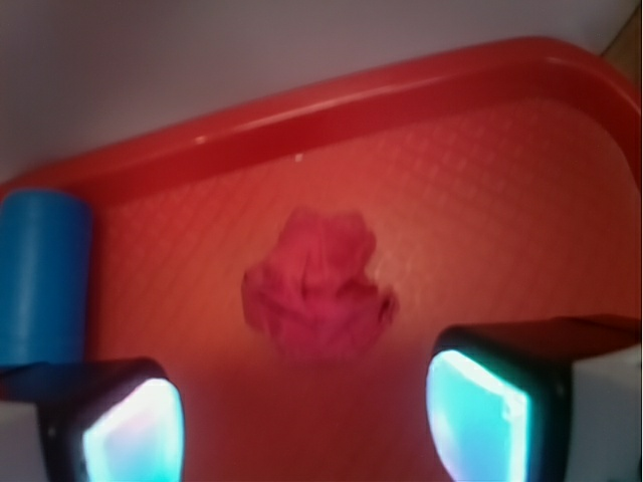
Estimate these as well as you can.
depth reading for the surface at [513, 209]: 0.15 metres
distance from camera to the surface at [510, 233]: 0.15 metres
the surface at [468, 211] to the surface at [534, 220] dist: 0.03 metres
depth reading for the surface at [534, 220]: 0.15 metres
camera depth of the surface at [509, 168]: 0.15 metres
